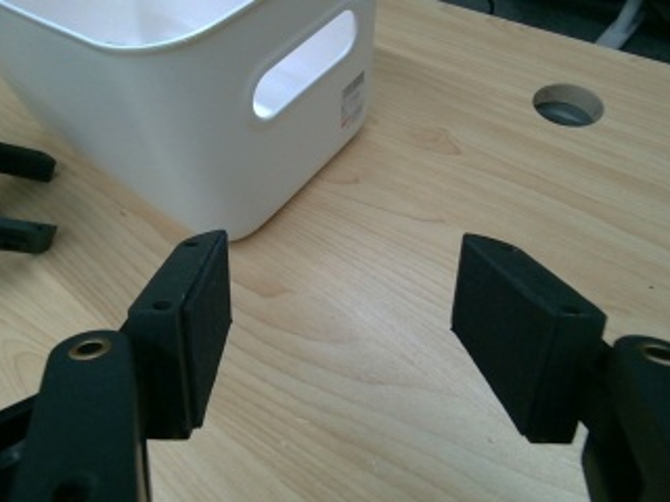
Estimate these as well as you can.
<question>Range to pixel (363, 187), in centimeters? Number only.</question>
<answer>31.6</answer>
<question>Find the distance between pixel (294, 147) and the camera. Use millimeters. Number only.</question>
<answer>267</answer>
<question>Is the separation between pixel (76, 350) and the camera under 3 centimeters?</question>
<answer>Nope</answer>
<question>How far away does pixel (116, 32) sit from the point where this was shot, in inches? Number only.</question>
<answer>15.4</answer>
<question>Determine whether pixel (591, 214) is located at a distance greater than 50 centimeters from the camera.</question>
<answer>Nope</answer>
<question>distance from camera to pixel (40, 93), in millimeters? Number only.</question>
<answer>277</answer>
